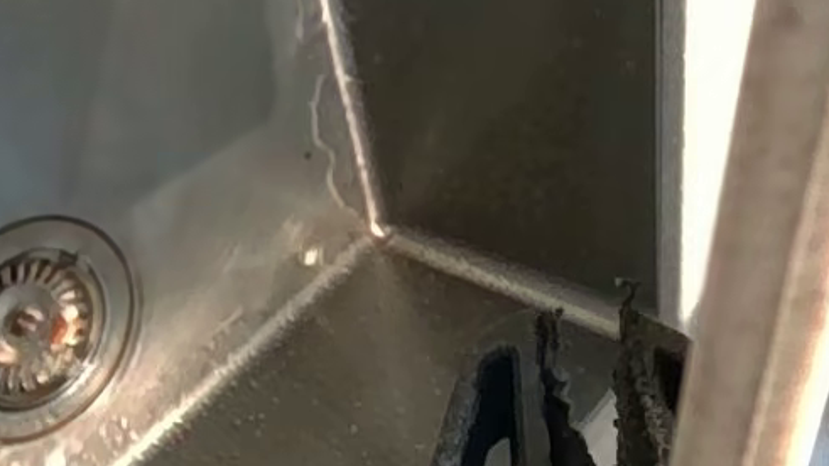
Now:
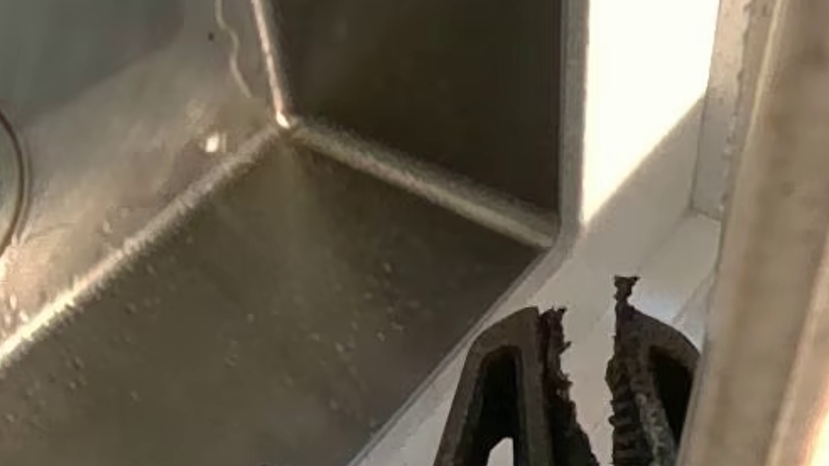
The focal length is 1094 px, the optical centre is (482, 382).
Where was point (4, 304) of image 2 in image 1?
[115, 425]
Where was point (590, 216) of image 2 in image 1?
[687, 312]
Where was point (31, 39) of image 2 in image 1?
[140, 171]
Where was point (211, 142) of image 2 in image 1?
[310, 255]
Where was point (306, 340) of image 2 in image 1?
[409, 449]
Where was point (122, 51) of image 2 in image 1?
[224, 175]
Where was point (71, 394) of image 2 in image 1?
out of view
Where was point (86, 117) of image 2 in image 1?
[192, 240]
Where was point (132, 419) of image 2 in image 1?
out of view
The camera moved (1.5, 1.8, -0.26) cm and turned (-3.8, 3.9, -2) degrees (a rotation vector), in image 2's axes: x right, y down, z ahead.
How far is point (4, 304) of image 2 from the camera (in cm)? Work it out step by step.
In image 1: (115, 425)
Lens distortion: small
Without the rotation = (115, 425) rotated by (3.8, -3.9, 2) degrees = (30, 338)
Disparity in y = 338 - 304 = 34 px
Pixels from centre = 338 - 382 = -44 px
Depth = (focal length × move down - pixels from centre × move ahead) / disparity = (1094 × 1.8 - (-44) × (-0.26)) / 34 = (1969.2 - 11.44) / 34 = 1957.76 / 34 = 57.6 cm
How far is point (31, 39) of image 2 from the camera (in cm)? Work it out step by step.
In image 1: (140, 171)
Lens distortion: small
Without the rotation = (140, 171) rotated by (3.8, -3.9, 2) degrees = (59, 75)
Disparity in y = 75 - 39 = 36 px
Pixels from centre = 75 - 382 = -307 px
Depth = (focal length × move down - pixels from centre × move ahead) / disparity = (1094 × 1.8 - (-307) × (-0.26)) / 36 = (1969.2 - 79.82) / 36 = 1889.38 / 36 = 52.5 cm
